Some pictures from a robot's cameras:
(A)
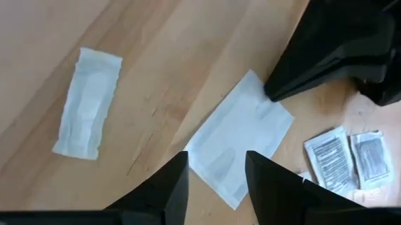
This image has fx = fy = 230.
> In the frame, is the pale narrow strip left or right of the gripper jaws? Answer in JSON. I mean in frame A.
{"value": "left"}
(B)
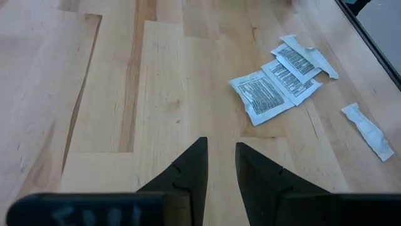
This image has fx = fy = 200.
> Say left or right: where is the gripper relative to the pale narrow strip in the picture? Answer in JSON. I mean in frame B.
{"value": "left"}
